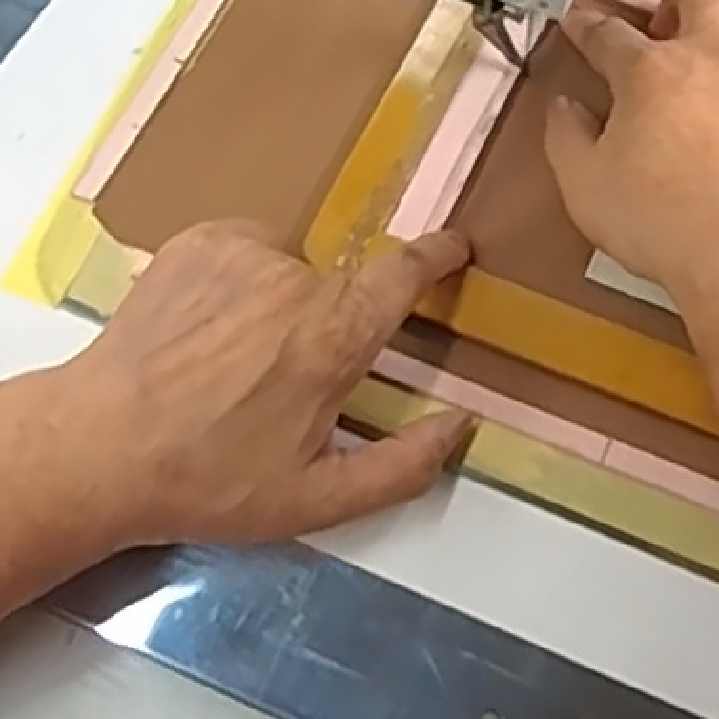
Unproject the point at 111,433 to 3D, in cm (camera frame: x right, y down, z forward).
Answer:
(-6.9, 2.0, 32.3)

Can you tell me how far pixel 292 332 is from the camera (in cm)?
32.3

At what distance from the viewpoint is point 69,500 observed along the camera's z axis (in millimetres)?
317

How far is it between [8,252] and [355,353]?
0.153 meters

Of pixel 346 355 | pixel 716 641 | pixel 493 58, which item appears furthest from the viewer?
pixel 493 58

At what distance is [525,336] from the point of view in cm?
37.8

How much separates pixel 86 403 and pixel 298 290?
0.068 metres

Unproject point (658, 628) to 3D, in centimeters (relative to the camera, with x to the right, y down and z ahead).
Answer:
(10.3, 9.2, 36.9)

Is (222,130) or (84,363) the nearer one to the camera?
(84,363)

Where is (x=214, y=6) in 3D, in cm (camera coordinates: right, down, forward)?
(-5.9, -14.5, 43.8)

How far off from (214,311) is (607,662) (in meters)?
0.174

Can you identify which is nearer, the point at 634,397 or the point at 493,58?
the point at 634,397

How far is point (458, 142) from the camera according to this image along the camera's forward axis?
1.331 feet

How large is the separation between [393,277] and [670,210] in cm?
9.0

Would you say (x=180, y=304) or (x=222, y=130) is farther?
(x=222, y=130)

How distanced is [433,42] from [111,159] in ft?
0.433

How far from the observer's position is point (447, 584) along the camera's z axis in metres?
0.369

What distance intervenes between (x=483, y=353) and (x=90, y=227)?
0.499 ft

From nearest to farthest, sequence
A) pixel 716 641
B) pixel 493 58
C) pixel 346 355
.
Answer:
pixel 346 355 → pixel 716 641 → pixel 493 58

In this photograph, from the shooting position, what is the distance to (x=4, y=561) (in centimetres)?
31.4

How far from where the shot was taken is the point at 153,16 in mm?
446

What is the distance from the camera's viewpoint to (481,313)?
1.245ft

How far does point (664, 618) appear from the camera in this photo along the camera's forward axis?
0.372 metres
